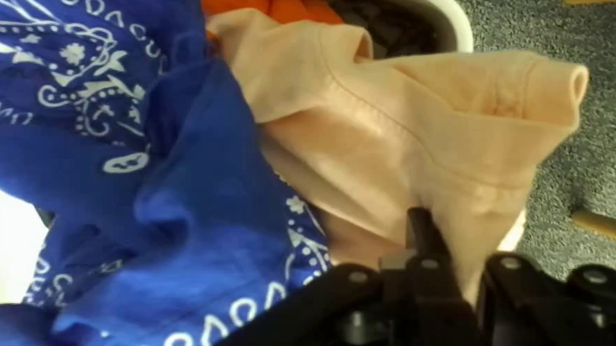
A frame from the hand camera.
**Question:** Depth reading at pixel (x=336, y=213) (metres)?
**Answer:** 0.177 m

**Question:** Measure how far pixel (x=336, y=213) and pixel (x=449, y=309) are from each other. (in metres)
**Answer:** 0.081 m

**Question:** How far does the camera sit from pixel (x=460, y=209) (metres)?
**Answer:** 0.149 m

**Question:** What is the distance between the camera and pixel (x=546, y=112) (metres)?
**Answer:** 0.147 m

